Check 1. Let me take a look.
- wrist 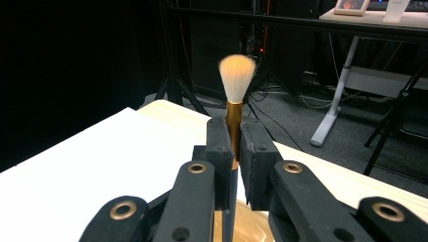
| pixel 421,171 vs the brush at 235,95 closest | The brush at 235,95. |
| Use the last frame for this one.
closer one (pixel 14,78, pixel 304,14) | Pixel 14,78. |
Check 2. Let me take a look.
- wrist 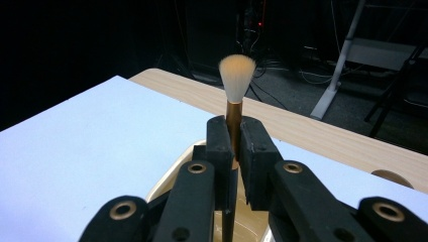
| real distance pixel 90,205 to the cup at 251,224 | 19.0 centimeters. |
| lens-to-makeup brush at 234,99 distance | 9.4 centimeters. |
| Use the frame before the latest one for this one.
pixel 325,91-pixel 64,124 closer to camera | Pixel 64,124. |
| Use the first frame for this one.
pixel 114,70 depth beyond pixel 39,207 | 101.5 centimeters. |
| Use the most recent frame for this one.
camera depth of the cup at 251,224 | 22.4 centimeters. |
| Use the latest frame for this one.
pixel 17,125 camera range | 38.5 centimeters. |
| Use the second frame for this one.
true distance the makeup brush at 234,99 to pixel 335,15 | 180.9 centimeters. |
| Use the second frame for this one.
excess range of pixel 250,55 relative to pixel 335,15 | 31.6 centimeters. |
